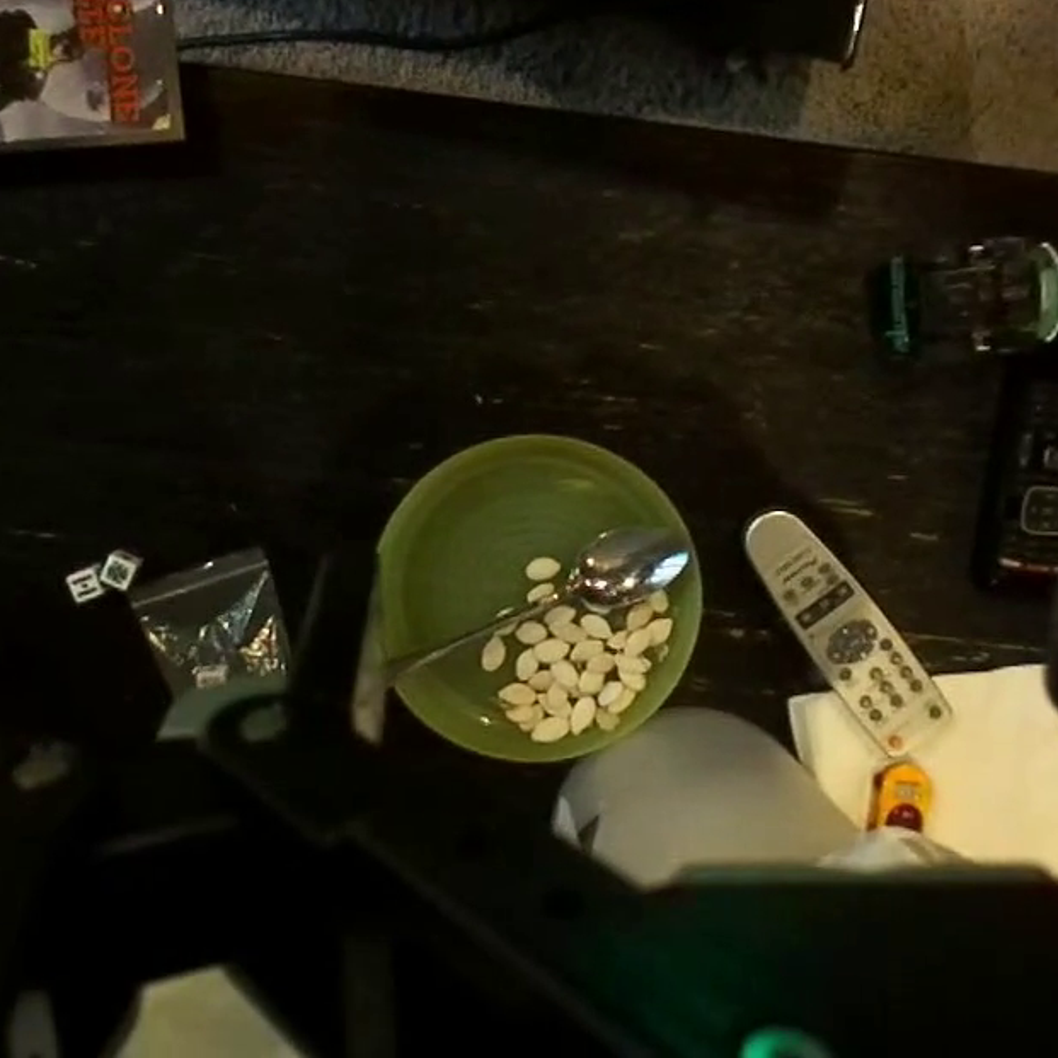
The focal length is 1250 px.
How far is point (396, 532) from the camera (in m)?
0.684
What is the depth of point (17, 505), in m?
0.704
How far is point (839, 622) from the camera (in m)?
0.695
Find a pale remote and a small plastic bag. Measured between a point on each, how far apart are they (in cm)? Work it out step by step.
Pale remote: pixel (883, 685), depth ≈ 70.0 cm
Small plastic bag: pixel (210, 609), depth ≈ 70.4 cm
Gap across the image ≈ 38.0 cm
Depth gap = 70.4 - 70.0 = 0.4 cm
Straight-line distance = sqrt(gap across the image^2 + depth gap^2) = sqrt(38.0^2 + 0.4^2) = 38.0 cm
